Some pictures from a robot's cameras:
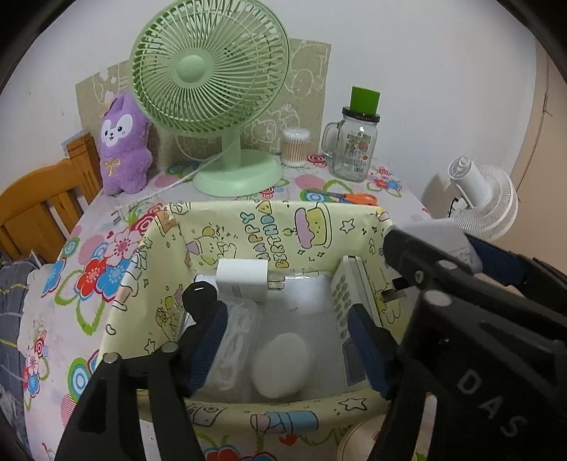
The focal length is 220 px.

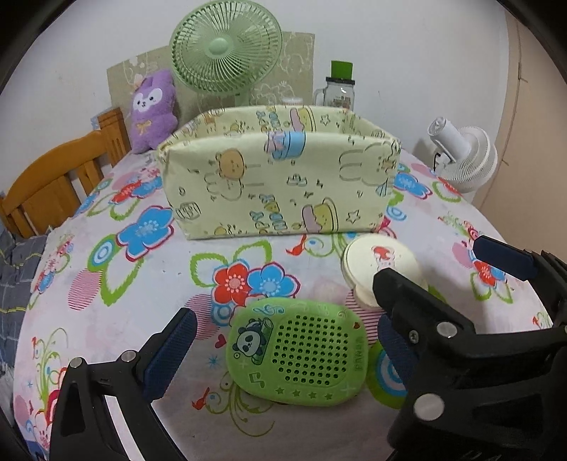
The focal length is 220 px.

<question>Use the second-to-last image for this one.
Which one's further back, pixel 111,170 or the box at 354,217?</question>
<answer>pixel 111,170</answer>
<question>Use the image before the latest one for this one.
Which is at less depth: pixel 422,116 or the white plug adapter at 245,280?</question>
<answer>the white plug adapter at 245,280</answer>
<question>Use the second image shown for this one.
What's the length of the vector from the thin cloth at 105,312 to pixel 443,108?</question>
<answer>109.3 cm</answer>
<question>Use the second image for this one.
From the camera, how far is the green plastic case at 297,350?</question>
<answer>12.5 cm</answer>
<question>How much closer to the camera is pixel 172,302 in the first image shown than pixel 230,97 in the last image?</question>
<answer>31.7 cm</answer>
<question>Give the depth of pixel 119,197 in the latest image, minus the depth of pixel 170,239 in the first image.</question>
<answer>11.2 cm</answer>
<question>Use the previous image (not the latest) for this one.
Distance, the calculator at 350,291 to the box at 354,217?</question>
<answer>6.3 cm</answer>
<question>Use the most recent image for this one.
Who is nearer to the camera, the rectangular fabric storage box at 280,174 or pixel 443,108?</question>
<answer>the rectangular fabric storage box at 280,174</answer>
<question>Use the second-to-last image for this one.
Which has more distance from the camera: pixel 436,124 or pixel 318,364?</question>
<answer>pixel 436,124</answer>
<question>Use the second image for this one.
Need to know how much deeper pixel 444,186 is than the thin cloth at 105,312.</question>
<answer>16.1 cm</answer>
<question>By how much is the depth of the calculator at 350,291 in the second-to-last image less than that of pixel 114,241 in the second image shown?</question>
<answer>2.8 cm</answer>
